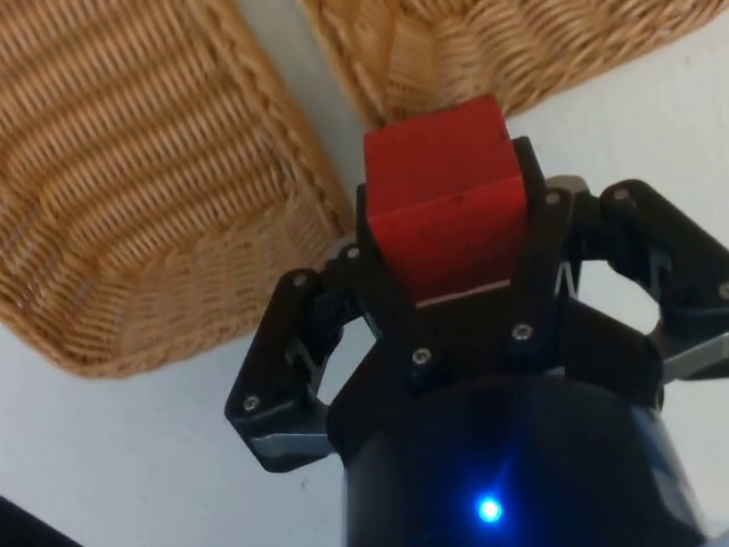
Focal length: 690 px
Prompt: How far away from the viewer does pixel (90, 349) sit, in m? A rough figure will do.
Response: 0.40 m

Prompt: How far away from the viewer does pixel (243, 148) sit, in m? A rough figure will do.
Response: 0.37 m

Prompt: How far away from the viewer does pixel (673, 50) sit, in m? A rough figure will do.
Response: 0.34 m

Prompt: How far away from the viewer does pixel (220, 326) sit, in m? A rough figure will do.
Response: 0.38 m

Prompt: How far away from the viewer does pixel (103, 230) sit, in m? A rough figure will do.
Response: 0.40 m

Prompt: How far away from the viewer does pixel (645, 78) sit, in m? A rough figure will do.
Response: 0.35 m

